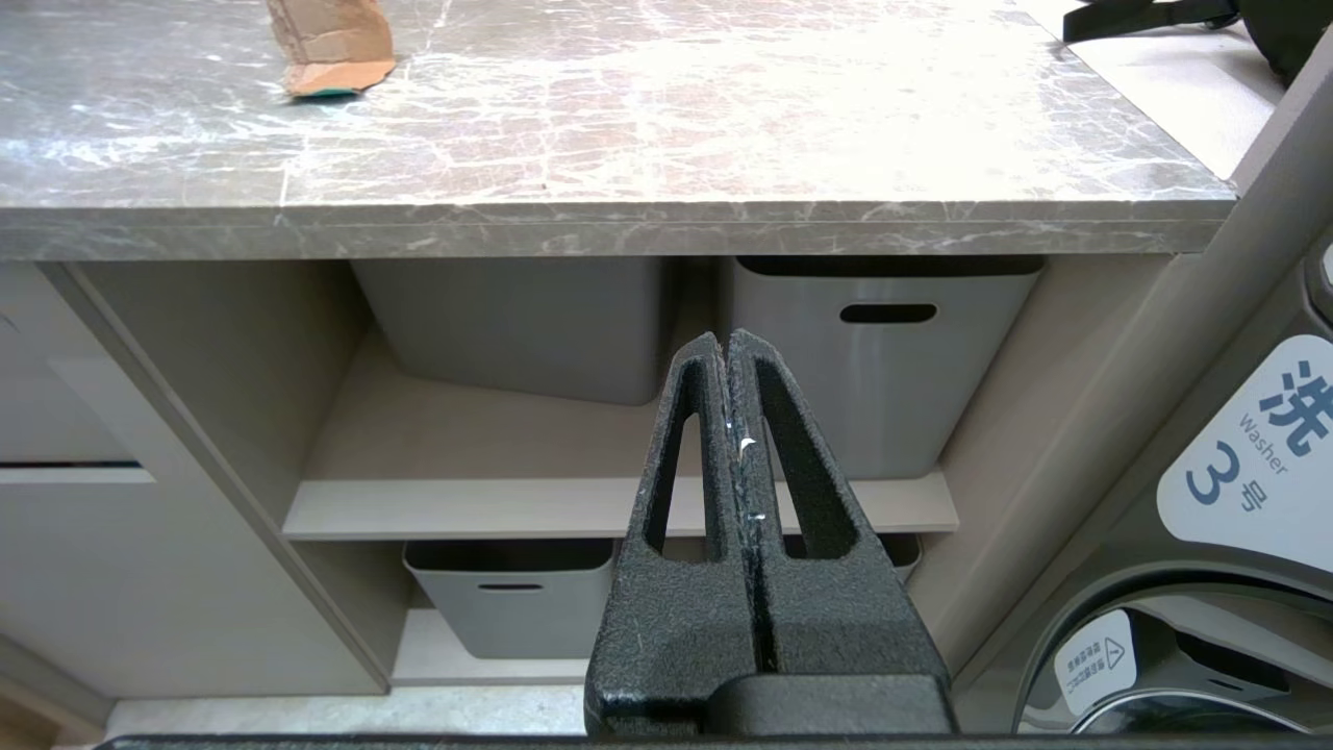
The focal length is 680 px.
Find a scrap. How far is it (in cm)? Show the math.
Location: (331, 48)
Endpoints: (282, 49), (392, 41)
Size in pixels = √((392 − 282)² + (49 − 41)²) = 110 px
True size ≈ 8.2 cm
Depth = focal length × true size / size in pixels = 680 × 8.2 / 110 = 50.7 cm
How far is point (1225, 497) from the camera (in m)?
0.40
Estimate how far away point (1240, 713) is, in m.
0.40
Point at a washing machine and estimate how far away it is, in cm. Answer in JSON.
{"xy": [1198, 583], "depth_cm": 41.6}
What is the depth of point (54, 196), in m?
0.37
